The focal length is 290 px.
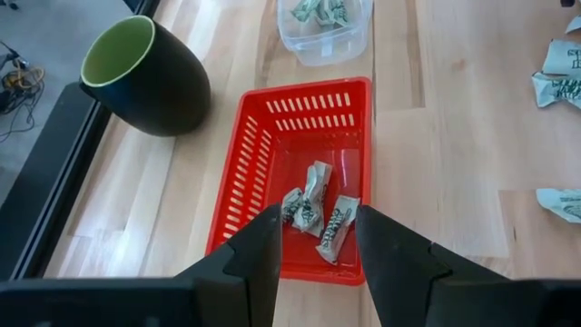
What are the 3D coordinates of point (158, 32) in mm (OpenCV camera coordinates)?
(-124, -123, 268)

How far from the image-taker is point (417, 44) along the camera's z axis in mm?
293

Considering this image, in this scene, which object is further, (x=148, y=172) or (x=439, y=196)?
(x=148, y=172)

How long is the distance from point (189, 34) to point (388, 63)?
29.6 centimetres

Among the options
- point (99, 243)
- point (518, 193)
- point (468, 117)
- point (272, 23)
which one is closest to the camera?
point (518, 193)

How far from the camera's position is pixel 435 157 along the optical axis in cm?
24.0

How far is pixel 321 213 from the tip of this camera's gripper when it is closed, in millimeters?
135

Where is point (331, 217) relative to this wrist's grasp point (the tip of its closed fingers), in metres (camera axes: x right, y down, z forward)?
(0.021, 0.021, 0.124)

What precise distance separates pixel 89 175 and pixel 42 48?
3018 mm

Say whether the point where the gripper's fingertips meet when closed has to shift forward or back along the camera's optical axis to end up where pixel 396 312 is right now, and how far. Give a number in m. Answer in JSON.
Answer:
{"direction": "back", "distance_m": 0.035}

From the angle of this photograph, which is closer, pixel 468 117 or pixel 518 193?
pixel 518 193

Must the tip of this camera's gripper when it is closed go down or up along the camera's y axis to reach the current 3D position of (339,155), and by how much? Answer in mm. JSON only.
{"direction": "up", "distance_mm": 29}

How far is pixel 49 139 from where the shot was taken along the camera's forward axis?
1.90 metres

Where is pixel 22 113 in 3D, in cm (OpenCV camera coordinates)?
(-200.5, -38.8, 215.4)

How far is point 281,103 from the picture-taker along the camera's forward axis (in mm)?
261

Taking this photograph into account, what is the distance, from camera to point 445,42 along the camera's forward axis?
28.3 centimetres

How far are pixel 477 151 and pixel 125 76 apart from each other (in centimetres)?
29.9

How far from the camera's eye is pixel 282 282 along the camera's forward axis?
23.8 centimetres

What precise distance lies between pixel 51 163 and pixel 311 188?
2160 mm

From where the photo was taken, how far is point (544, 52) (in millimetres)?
247

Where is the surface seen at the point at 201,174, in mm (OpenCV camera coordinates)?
(-98, 9, 312)

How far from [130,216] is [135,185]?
3.7 centimetres

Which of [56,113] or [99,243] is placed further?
[56,113]

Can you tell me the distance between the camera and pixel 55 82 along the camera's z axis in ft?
7.19

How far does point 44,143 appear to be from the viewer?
6.240ft

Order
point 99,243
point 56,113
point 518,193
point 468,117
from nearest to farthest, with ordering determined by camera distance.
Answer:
point 518,193 < point 468,117 < point 99,243 < point 56,113

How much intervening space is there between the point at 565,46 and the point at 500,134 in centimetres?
9.3
